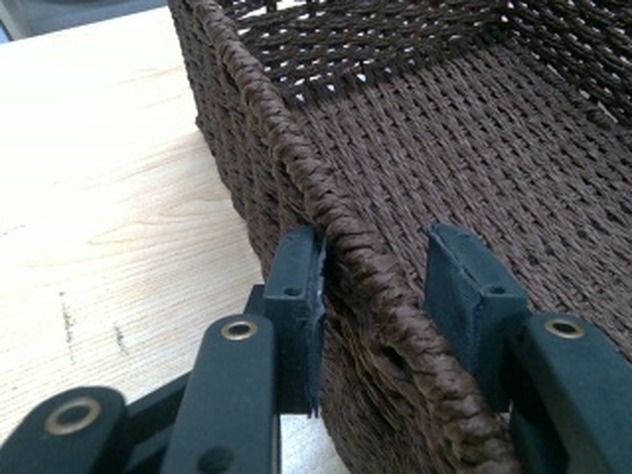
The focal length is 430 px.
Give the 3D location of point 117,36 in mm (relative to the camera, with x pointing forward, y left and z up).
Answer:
(363, 166, 168)

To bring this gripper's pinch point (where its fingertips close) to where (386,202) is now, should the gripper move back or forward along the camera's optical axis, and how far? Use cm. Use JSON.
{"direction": "forward", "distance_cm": 12.5}

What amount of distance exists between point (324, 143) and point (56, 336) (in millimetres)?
175

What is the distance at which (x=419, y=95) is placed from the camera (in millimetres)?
289

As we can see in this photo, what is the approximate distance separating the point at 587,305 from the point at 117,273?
0.770 feet

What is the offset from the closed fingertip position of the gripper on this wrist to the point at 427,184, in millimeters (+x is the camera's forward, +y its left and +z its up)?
(132, -51, 38)

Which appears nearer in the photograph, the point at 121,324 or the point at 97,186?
the point at 121,324

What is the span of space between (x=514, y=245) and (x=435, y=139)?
8.6 centimetres

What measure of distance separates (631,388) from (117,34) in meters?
0.421

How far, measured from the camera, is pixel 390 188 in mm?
243

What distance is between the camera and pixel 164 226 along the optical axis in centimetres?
24.2

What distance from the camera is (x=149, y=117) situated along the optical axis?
30.0 centimetres

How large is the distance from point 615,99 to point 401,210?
16.7 cm

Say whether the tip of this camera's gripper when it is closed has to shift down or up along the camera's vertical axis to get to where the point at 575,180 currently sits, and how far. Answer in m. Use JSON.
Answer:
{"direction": "up", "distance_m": 0.041}

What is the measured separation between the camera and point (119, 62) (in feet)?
1.117

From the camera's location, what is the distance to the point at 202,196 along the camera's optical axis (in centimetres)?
25.6

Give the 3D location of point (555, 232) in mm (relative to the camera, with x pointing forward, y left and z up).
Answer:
(226, -129, 3)

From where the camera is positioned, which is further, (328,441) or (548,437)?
(328,441)

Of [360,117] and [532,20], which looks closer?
[360,117]

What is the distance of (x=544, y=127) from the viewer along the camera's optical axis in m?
0.271

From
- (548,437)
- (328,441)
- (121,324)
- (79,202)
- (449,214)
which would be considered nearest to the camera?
(548,437)

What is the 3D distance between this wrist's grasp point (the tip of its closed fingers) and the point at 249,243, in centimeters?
13.1

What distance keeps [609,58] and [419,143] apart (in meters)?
0.133

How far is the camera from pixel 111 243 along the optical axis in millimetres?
235

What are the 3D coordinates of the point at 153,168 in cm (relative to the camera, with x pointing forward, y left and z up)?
(26.9, 10.1, 4.2)

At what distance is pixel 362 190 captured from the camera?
0.242 meters

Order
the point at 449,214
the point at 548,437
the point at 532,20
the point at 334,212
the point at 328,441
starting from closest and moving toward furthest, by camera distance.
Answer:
the point at 548,437 → the point at 334,212 → the point at 328,441 → the point at 449,214 → the point at 532,20
